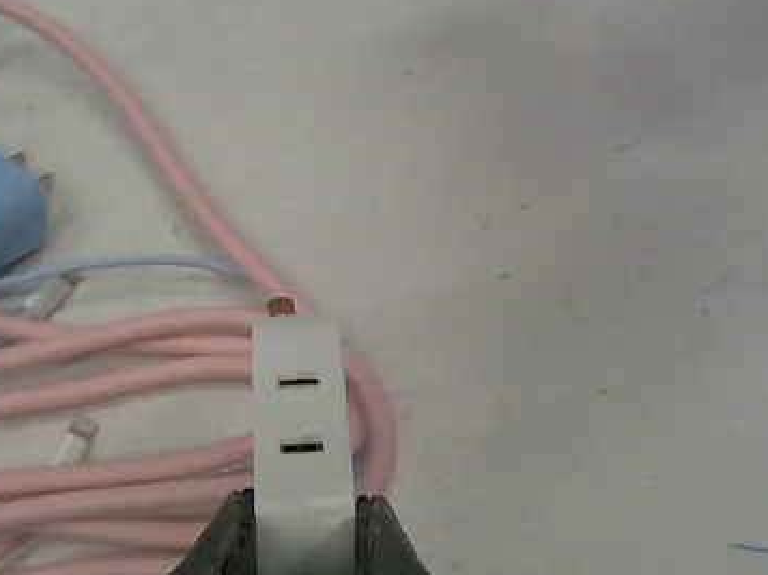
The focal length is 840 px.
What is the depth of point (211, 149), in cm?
28.5
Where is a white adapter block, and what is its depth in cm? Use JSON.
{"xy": [302, 459], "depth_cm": 13.7}
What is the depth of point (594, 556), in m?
0.243
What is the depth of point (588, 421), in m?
0.258
